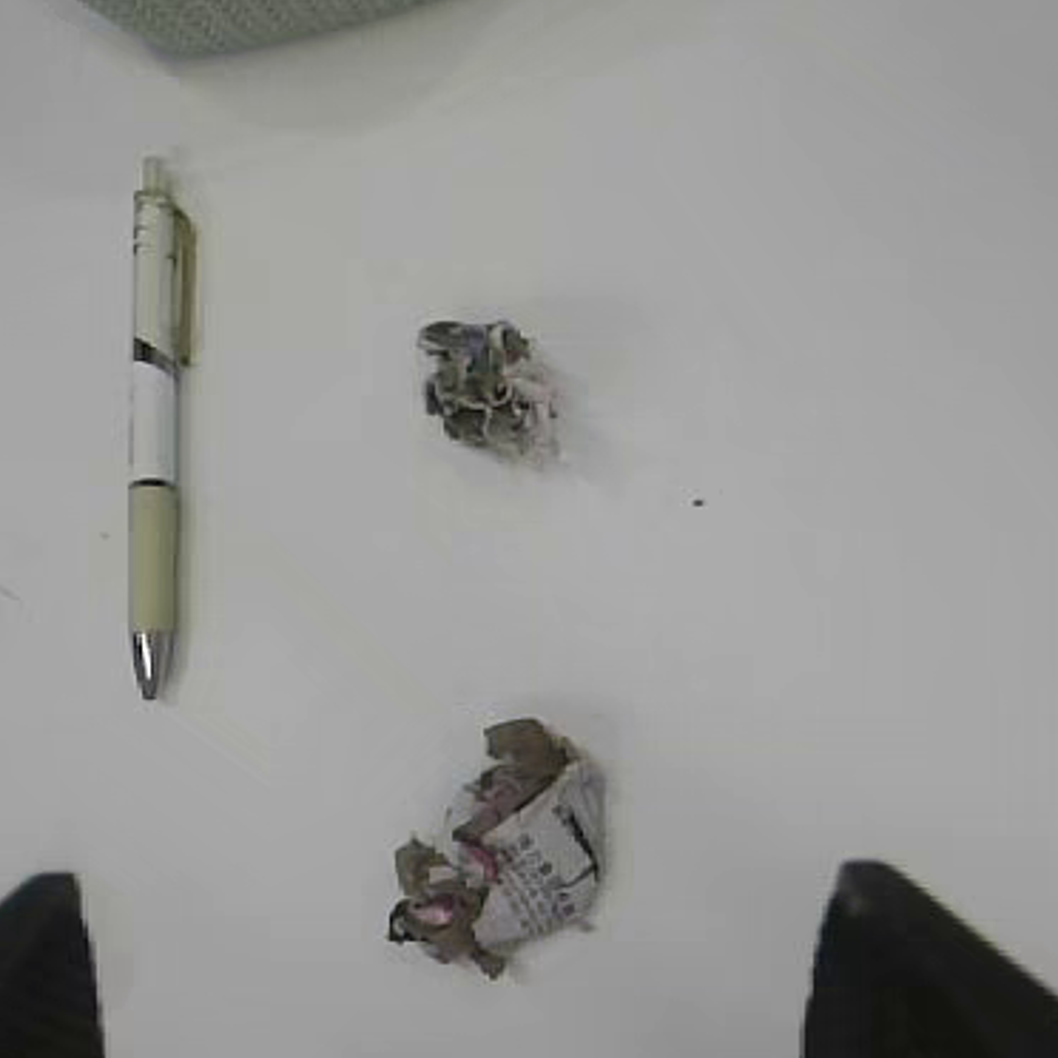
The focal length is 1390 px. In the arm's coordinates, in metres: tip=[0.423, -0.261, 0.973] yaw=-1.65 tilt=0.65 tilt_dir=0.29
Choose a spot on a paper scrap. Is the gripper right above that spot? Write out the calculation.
Paper scrap: pixel (496, 880)
Spot straight below the gripper: (658, 875)
Error right in the picture: about -0.033 m
Error up in the picture: about 0.000 m
Picture right, in the arm's axes = (cos(yaw), sin(yaw)) = (cos(-1.65), sin(-1.65)) = (-0.079, -0.997)
Picture up, in the arm's axes = (-sin(yaw), cos(yaw)) = (0.997, -0.079)
Move = error right * picture right + error up * picture up = -0.033 * (-0.079, -0.997) + 0.000 * (0.997, -0.079) = (0.003, 0.033) m
Target = tip + move = (0.423, -0.261) + (0.003, 0.033) = (0.426, -0.228) m
Distance to move = sqrt(0.003^2 + 0.033^2) = 0.033 m
Lined up (within 0.02 m)? 0.033 >= 0.02, so no
